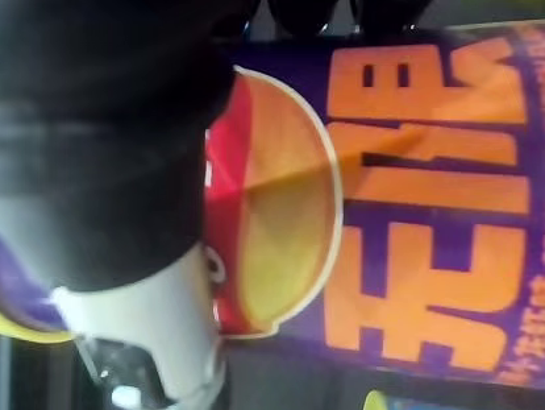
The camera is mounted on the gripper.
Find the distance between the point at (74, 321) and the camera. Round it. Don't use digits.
Seven centimetres
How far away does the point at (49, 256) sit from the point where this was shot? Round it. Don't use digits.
Six centimetres
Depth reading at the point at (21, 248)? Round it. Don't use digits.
Six centimetres
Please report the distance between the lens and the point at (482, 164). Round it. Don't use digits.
Eight centimetres
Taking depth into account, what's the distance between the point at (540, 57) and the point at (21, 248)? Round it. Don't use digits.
Ten centimetres
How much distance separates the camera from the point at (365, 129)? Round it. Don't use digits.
Eight centimetres
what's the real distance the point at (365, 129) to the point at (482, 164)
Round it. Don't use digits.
Two centimetres
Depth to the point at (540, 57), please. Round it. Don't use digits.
Eight centimetres
